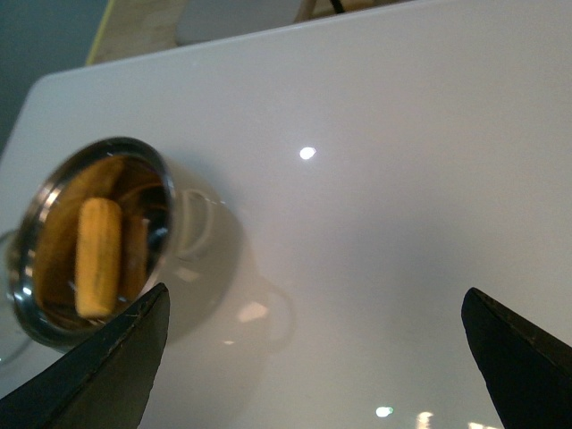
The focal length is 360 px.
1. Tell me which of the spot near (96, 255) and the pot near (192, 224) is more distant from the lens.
the spot near (96, 255)
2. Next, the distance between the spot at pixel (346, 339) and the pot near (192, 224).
20.4 cm
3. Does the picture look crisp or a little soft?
The picture looks a little soft and blurry.
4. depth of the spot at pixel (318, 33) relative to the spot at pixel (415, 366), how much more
22.4 cm
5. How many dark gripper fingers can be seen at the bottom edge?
There are two dark gripper fingers.
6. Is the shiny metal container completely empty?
No, it isn't.
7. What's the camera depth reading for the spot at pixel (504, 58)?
45.3 cm
